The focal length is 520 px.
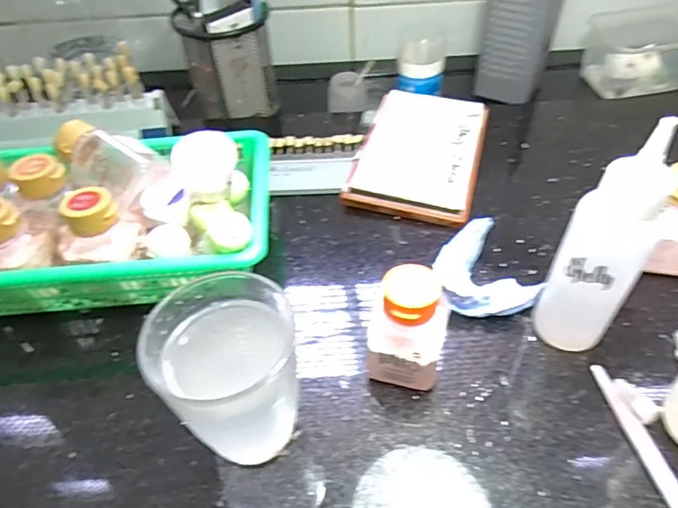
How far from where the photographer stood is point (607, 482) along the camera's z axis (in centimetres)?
26.3

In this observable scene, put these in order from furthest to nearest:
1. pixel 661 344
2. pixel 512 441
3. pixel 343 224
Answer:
pixel 343 224 → pixel 661 344 → pixel 512 441

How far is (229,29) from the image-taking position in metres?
0.45

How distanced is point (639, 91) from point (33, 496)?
1.961 ft

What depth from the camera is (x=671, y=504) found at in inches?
10.00

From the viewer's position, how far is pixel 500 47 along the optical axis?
19.12 inches

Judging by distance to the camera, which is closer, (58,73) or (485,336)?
(485,336)

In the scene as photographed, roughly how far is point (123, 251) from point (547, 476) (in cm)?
27.8

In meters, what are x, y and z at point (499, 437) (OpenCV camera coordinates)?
(0.087, 0.099, 0.281)

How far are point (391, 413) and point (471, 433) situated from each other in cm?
4.4

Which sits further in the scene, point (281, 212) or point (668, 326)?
point (281, 212)

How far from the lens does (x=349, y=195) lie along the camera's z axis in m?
0.40

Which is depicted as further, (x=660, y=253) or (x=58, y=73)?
(x=58, y=73)

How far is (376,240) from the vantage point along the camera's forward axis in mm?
385

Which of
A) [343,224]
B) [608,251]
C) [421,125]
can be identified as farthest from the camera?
[421,125]

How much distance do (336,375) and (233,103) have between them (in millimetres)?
300

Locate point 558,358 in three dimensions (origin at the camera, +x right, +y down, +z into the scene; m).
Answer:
(0.131, 0.062, 0.311)

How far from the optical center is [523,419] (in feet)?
0.94

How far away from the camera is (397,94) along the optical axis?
19.18 inches

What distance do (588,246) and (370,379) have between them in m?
0.14

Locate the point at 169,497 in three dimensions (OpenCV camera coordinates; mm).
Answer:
(-87, 125, 269)

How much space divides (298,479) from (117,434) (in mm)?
106

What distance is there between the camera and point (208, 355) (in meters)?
0.26
